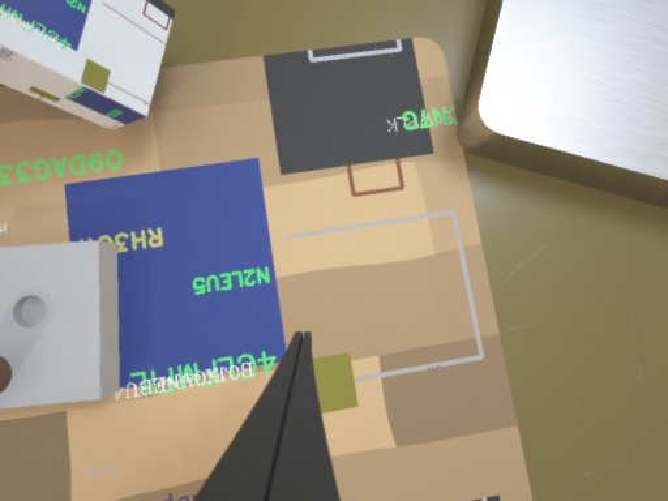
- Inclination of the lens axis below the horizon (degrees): 84
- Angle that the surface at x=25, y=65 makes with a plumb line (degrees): 0
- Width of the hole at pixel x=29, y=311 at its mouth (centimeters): 1.5
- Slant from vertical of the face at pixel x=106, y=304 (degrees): 1
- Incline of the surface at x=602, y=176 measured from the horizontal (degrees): 90
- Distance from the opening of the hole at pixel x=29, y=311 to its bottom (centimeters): 0.5
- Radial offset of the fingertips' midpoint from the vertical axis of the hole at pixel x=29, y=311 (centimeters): 12.8
